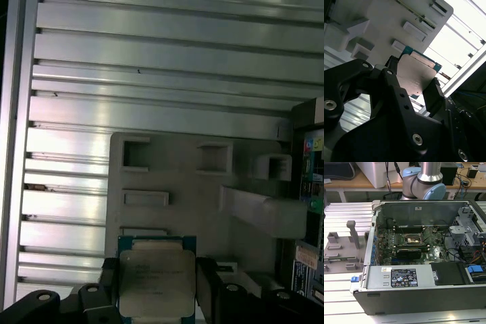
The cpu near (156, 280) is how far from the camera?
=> 147 millimeters.
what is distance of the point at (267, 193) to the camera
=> 349 millimeters.
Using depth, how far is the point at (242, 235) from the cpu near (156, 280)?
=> 224 millimeters.
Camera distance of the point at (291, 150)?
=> 343 millimeters.
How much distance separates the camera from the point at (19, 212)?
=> 322 millimeters.
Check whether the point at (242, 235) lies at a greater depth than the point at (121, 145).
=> Yes.
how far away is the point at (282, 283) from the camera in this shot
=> 341 millimeters.
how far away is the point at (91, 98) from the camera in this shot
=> 333 millimeters.
